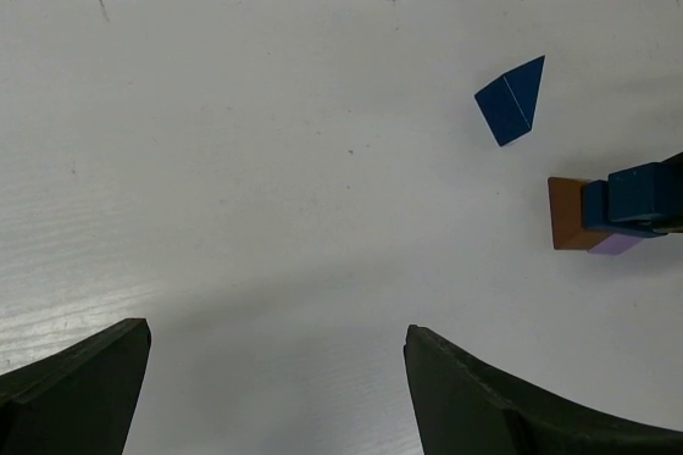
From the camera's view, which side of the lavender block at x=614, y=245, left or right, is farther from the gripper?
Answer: Right.
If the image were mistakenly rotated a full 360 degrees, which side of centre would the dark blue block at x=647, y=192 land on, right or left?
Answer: Right.
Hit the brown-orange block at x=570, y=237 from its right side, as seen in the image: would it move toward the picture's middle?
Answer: Yes.
